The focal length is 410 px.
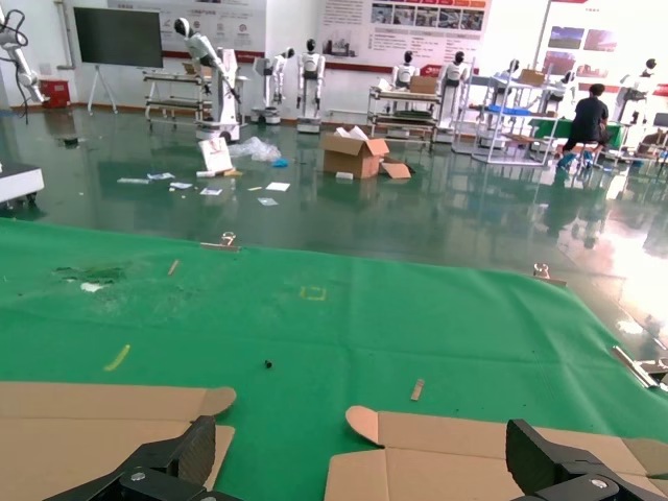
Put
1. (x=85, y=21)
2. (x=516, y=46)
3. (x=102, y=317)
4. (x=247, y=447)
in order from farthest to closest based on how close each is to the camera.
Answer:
(x=85, y=21) > (x=516, y=46) > (x=102, y=317) > (x=247, y=447)

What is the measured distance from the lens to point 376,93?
224.01 inches

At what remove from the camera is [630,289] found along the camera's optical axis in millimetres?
2560

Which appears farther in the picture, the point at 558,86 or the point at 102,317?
the point at 558,86

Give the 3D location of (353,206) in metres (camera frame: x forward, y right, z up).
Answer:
(3.447, 0.144, 0.395)

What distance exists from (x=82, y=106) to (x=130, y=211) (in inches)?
196.22

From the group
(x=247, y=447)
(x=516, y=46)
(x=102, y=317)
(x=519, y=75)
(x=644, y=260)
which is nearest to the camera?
(x=247, y=447)

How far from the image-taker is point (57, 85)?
6.348 meters

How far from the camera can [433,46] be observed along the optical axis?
18.963 ft

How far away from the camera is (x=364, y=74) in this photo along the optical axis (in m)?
6.201

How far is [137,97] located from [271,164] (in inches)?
140.09

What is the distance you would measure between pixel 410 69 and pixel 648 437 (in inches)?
233.48

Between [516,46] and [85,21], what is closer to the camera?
[516,46]

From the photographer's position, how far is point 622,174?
5.204 m

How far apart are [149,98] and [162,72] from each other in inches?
18.03

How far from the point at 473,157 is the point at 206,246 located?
17.364ft

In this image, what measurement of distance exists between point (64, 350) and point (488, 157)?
17.151 ft

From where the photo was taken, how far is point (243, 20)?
617.0 centimetres

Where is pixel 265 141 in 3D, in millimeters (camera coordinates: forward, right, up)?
(5516, -952, 1508)

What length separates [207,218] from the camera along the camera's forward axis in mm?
2909

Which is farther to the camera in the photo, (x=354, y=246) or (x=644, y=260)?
(x=644, y=260)

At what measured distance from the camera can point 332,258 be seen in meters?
0.733

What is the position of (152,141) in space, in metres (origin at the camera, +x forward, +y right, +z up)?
(5.056, -2.279, 1.390)
